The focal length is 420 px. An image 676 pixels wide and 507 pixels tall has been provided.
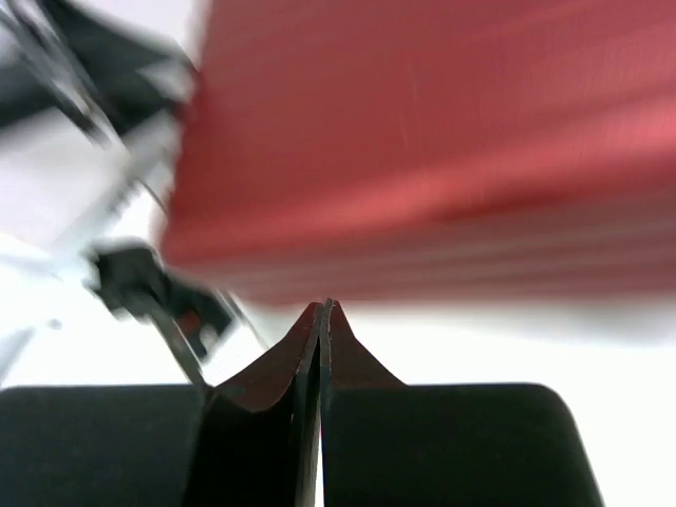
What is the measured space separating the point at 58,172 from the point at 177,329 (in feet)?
1.28

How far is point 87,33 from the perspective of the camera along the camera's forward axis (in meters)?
0.30

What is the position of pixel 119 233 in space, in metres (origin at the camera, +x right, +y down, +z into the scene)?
(-0.406, -0.042, 0.765)

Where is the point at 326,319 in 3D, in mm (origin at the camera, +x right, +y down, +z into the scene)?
(-4, 18, 122)

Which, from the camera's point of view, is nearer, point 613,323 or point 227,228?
point 227,228

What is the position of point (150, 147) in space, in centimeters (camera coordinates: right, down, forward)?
(-37.2, -21.4, 81.3)

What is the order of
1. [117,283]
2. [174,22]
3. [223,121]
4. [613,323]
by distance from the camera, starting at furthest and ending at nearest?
[174,22], [117,283], [613,323], [223,121]

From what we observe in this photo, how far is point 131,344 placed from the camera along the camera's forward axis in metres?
0.66

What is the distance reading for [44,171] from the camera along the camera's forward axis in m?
0.72

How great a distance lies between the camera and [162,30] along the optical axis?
0.69m

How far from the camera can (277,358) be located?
0.303 feet

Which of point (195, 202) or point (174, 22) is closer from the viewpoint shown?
point (195, 202)

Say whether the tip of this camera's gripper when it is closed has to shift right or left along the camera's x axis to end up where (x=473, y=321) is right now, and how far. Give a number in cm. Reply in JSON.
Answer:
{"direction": "right", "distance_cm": 13.3}

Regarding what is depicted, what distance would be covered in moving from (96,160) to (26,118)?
1.637 ft

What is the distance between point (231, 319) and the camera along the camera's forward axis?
0.56 m

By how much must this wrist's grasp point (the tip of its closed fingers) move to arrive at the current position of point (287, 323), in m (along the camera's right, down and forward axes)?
(-0.059, 0.063, 0.362)

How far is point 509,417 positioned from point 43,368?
36.46 inches

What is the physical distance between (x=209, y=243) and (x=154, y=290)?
0.999 feet

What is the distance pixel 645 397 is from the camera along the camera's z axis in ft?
1.04

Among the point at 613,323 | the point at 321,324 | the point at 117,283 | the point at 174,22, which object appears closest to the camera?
the point at 321,324

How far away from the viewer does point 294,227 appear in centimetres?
22.8

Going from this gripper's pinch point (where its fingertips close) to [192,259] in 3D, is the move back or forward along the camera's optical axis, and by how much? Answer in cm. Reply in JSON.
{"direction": "forward", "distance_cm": 12.0}

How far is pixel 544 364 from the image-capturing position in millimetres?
357

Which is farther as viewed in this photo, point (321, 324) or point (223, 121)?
point (223, 121)

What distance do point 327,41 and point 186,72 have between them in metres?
0.14

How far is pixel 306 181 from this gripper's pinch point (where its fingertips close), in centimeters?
10.4

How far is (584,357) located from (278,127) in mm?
304
